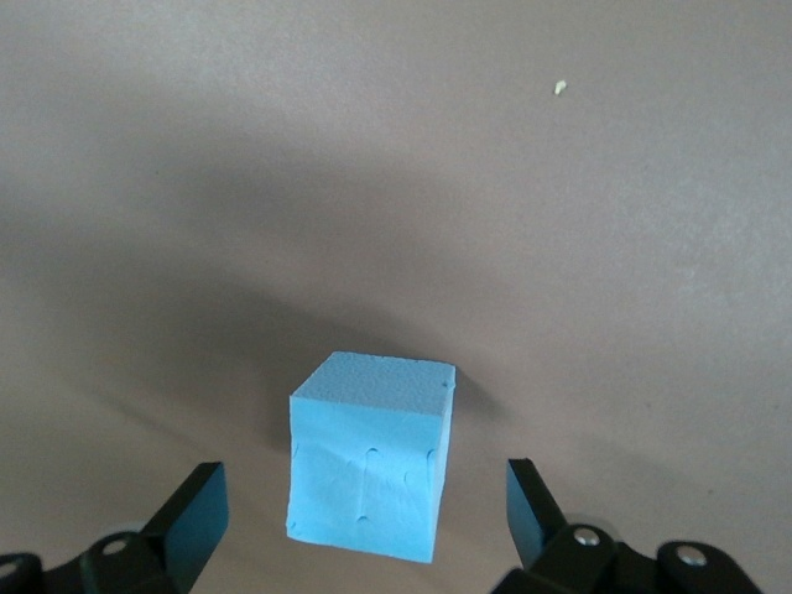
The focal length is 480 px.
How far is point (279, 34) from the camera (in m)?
0.211
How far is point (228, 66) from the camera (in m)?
0.217
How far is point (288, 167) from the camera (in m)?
0.220
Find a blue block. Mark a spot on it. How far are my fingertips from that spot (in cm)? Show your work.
Where the fingertips would meet: pixel (367, 473), depth ~ 16.4 cm
Blue block: pixel (369, 415), depth ~ 16.2 cm
Ahead = object depth - fingertip depth = 16.2 - 16.4 = -0.2 cm
Right of the fingertips ~ 0.1 cm
Down from the fingertips ~ -2.0 cm
Straight-line distance = sqrt(ahead**2 + right**2 + down**2) = sqrt((-0.2)**2 + 0.1**2 + (-2.0)**2) = 2.0 cm
